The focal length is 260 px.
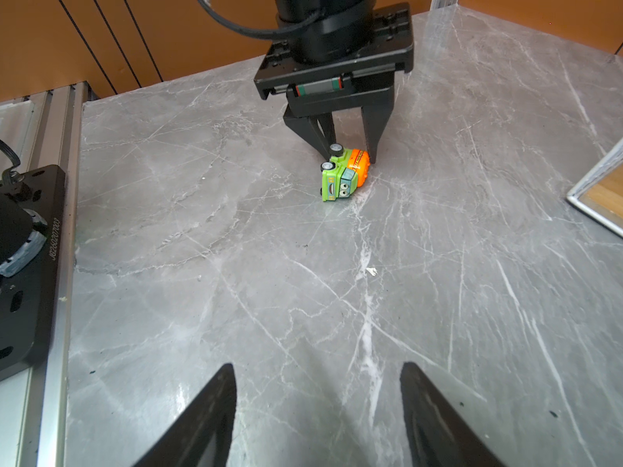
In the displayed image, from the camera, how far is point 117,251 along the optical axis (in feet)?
0.705

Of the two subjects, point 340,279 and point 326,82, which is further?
point 340,279

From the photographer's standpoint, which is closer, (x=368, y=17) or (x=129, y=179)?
(x=368, y=17)

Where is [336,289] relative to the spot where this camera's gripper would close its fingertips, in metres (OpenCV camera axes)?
(0.016, -0.011, 0.088)

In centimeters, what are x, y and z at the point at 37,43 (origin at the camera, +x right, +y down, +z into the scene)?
(-37.3, -24.4, 35.9)

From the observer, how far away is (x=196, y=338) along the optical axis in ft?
0.562

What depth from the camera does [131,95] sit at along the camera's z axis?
372 millimetres

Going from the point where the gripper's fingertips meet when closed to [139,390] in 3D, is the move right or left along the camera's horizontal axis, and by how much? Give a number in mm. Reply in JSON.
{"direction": "left", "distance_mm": 101}

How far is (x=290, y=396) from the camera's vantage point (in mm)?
149

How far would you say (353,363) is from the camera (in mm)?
156

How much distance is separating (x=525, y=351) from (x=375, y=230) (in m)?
0.116

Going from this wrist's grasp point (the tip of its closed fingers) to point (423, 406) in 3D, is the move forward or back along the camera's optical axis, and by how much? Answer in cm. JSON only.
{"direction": "back", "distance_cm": 2.1}

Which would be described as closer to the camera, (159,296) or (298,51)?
(298,51)

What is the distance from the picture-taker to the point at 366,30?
154 millimetres

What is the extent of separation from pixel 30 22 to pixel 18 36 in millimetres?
25

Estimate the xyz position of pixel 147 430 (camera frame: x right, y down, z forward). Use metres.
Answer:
(-0.087, 0.098, 0.145)

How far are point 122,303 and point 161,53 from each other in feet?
1.345

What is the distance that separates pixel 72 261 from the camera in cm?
21.3

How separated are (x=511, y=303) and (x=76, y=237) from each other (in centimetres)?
33.7

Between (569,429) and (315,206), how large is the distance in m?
0.197

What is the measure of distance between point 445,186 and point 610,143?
18.7cm

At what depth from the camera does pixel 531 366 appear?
149 mm

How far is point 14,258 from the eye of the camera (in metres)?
0.195

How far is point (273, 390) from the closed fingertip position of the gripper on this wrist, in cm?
7.0

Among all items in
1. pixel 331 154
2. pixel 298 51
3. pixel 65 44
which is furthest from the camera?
pixel 65 44

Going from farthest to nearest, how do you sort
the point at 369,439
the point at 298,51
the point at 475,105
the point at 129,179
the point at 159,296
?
the point at 475,105 → the point at 129,179 → the point at 159,296 → the point at 298,51 → the point at 369,439

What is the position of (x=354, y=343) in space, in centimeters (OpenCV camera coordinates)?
(2.7, 6.3, 16.3)
